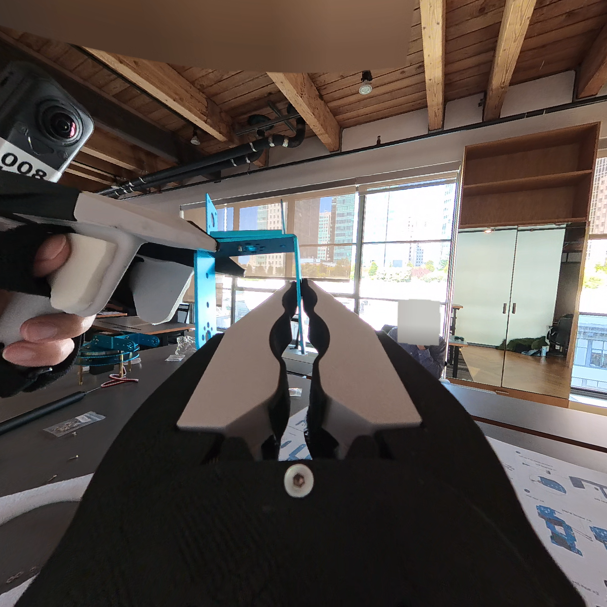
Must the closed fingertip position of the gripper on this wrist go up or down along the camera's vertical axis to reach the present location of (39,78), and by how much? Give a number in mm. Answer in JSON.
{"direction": "up", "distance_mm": 124}

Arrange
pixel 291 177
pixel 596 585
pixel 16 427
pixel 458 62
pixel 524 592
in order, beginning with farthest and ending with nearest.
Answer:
pixel 291 177, pixel 458 62, pixel 16 427, pixel 596 585, pixel 524 592

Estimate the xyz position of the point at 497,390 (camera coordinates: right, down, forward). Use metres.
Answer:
(1.888, 0.846, 2.475)

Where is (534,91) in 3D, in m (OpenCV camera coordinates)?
(2.271, -2.091, 2.508)

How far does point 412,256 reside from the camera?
340.8cm

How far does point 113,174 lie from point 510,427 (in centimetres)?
619.6

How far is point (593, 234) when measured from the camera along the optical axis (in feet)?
8.072

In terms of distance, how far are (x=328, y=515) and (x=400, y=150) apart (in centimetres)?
382.1

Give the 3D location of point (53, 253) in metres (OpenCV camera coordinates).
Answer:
(-0.119, -0.024, 0.121)

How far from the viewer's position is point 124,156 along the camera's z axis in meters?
4.104

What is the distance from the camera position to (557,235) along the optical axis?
2275mm

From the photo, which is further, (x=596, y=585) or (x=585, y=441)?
(x=585, y=441)

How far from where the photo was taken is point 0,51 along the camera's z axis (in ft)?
7.492

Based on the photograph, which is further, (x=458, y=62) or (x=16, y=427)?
(x=458, y=62)

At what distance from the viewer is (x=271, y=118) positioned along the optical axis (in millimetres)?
3312

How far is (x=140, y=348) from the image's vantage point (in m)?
2.670

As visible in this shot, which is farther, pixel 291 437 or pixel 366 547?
pixel 291 437

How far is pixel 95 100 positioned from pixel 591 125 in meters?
4.921

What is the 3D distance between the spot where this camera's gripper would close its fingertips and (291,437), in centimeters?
31.2

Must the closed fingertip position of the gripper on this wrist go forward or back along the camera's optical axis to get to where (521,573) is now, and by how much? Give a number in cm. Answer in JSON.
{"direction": "back", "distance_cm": 11.4}

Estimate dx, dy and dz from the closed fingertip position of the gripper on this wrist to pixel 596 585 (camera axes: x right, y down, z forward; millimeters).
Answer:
(236, 238, 50)

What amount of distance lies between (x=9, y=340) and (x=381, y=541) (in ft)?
0.672

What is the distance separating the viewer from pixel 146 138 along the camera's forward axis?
11.143 feet

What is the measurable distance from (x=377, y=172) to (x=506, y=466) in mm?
3564

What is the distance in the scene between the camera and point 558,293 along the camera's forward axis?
2.278 metres

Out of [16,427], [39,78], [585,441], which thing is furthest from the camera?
[585,441]

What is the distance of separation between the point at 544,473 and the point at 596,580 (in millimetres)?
145
